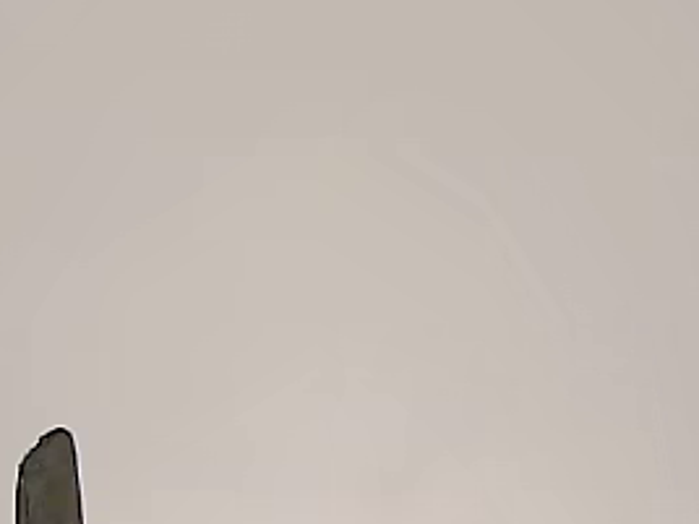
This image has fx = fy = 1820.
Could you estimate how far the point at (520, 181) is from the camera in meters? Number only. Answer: 0.318
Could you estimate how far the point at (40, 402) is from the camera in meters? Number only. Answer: 0.302
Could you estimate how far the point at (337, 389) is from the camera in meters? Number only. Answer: 0.301
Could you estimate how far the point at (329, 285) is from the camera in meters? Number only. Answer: 0.310
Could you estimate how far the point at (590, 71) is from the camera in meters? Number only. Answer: 0.328
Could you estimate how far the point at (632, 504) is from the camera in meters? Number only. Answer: 0.290
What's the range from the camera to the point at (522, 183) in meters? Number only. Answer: 0.318
